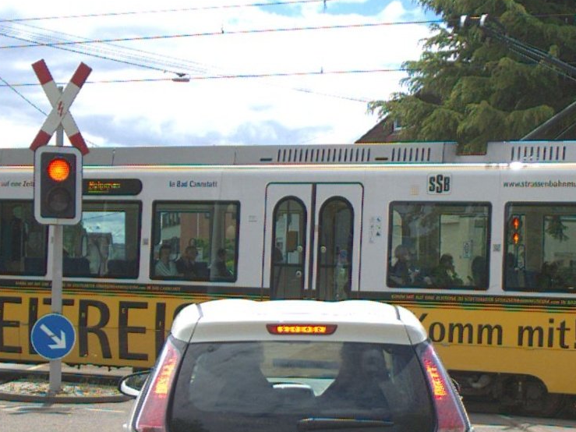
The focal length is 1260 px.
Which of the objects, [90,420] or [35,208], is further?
[35,208]

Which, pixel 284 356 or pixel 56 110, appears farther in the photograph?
pixel 56 110

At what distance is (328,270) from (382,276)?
2.62 feet

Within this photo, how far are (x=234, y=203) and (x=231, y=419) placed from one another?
559 inches

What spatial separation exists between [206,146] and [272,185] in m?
1.44

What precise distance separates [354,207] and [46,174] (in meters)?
4.44

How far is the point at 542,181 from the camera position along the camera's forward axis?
1733 cm

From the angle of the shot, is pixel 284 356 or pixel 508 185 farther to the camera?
pixel 508 185

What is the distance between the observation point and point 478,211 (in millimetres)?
17709

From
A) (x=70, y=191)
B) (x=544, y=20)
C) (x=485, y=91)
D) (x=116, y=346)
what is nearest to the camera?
(x=70, y=191)

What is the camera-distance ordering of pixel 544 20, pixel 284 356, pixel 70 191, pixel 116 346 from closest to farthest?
pixel 284 356, pixel 70 191, pixel 116 346, pixel 544 20

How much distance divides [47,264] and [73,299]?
3.32 ft

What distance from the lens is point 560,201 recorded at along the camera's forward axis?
1719 cm

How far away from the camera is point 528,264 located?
770 inches

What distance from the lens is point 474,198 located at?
17.7 metres

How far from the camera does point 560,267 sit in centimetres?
1722

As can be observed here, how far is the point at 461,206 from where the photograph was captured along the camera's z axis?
57.9 feet

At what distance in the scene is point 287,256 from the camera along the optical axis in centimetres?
2099

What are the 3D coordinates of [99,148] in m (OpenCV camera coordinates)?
(-3.07, -1.04, 20.56)

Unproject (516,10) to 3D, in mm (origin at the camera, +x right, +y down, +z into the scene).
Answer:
(4517, -3861, 25044)

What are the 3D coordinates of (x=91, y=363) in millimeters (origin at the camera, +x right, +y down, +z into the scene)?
(-3111, 2225, 19850)

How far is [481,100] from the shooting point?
86.9 ft

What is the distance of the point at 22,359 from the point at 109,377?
2150mm
